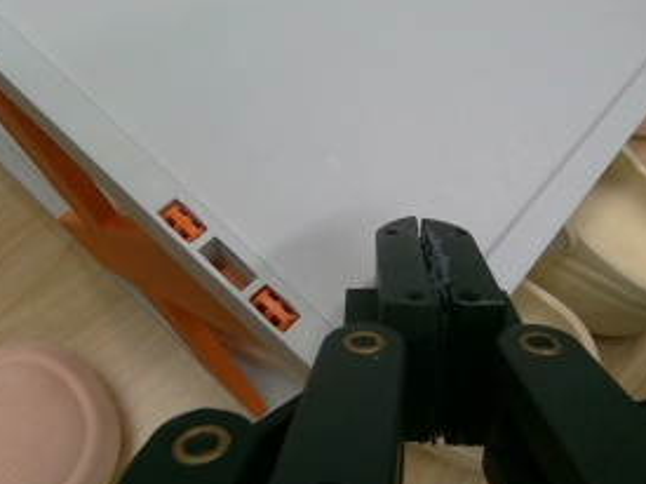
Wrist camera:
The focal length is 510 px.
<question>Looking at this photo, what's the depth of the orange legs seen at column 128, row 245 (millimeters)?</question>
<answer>About 158 mm</answer>
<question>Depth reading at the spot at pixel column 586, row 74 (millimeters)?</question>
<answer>About 146 mm</answer>
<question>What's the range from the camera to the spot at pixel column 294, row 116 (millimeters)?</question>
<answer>About 127 mm</answer>
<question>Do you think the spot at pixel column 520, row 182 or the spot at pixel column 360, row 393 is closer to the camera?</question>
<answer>The spot at pixel column 360, row 393</answer>
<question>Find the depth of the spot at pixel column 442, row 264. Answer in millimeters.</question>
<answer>About 86 mm</answer>
